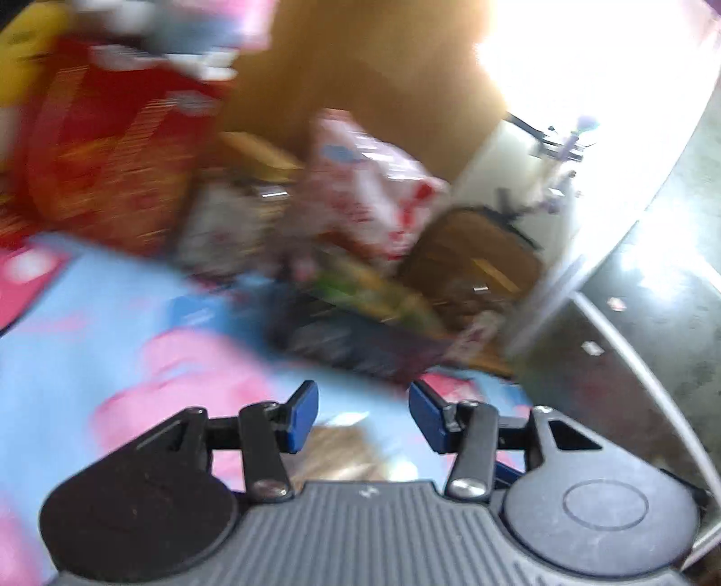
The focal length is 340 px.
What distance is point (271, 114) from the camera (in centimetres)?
36.1

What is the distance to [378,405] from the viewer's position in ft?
1.19

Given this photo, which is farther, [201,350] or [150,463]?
[201,350]

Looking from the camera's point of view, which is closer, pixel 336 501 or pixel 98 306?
pixel 336 501

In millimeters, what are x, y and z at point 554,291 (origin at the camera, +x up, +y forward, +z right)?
(44, 741, 459)

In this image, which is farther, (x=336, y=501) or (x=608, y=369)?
(x=608, y=369)

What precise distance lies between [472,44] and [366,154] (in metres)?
0.24

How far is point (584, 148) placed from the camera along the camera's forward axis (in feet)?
1.71

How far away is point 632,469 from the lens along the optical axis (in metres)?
0.05

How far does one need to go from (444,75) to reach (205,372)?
0.47 metres

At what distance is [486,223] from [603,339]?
0.39 m

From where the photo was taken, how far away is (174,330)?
262 mm

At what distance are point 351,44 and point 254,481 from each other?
0.45 m

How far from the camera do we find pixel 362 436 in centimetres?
27.9

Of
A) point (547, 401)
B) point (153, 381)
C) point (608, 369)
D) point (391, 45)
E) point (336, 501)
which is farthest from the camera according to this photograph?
point (547, 401)

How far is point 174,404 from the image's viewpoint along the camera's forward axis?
0.691 ft

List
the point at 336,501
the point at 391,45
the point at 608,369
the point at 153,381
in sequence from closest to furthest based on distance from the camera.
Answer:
the point at 336,501 → the point at 153,381 → the point at 391,45 → the point at 608,369

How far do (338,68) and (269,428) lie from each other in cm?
42.6

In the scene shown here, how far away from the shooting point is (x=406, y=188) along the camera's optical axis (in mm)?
456

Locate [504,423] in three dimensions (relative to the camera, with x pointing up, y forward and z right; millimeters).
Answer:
(-36, 95, 42)

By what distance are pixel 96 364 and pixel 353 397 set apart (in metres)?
0.25

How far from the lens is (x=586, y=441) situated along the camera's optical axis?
0.07 metres

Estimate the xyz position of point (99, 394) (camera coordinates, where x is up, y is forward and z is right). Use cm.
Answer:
(-5.8, 17.1, -18.5)
